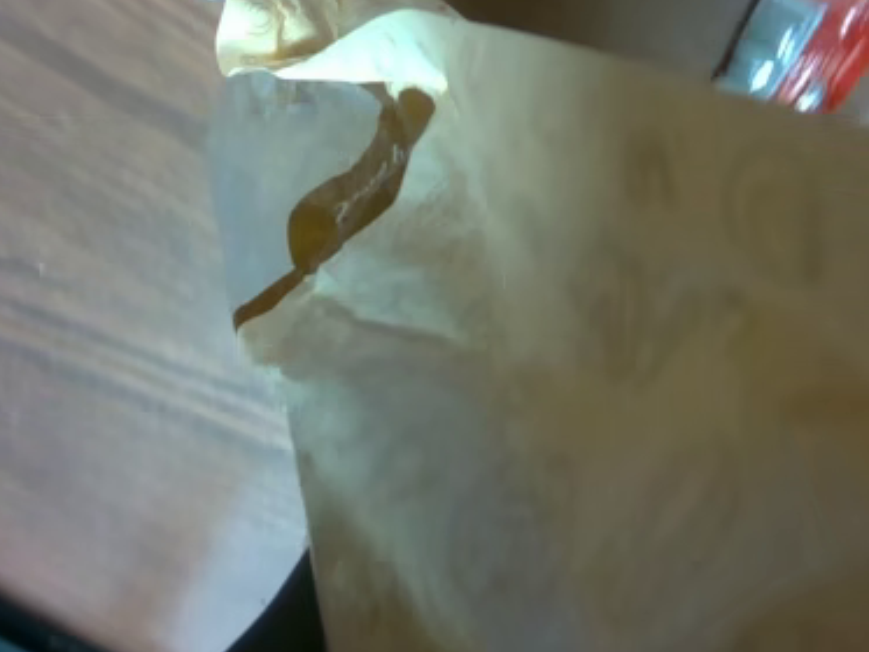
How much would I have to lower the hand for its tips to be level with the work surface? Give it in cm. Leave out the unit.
14.4
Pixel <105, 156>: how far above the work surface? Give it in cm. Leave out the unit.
0.0
